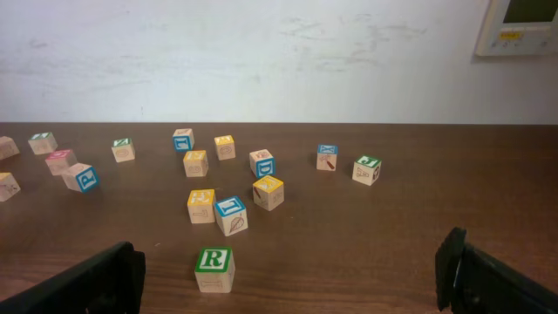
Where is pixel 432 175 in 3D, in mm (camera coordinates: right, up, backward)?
(244, -31, -438)

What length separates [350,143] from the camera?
1.770 feet

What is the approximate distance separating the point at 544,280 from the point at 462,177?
0.595ft

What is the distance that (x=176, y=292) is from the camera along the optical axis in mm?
274

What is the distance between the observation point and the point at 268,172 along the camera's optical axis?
1.451 feet

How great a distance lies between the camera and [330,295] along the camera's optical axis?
267mm

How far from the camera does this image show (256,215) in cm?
36.8

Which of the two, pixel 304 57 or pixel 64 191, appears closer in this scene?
pixel 64 191

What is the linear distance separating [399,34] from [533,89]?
0.30 metres

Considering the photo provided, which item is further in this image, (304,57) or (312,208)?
(304,57)

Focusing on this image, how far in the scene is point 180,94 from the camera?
61.6 cm

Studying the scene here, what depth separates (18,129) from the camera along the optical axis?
0.64m

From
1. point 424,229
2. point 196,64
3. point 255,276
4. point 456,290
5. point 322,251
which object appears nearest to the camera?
point 456,290

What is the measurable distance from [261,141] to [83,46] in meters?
0.42

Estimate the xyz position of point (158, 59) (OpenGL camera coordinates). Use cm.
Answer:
(-24.4, 19.9, -58.1)

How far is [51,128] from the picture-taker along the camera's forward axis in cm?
63.8

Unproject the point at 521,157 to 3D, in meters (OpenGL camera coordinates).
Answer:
(0.421, -0.002, -0.481)

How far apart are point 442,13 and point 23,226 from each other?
0.73 m

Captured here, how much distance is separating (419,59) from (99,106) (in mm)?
695

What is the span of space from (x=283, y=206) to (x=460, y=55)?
0.46 meters

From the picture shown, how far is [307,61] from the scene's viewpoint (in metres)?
0.57

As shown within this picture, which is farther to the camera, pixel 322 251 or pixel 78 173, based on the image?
pixel 78 173

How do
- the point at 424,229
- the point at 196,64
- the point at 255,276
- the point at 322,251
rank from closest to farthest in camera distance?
the point at 255,276 → the point at 322,251 → the point at 424,229 → the point at 196,64
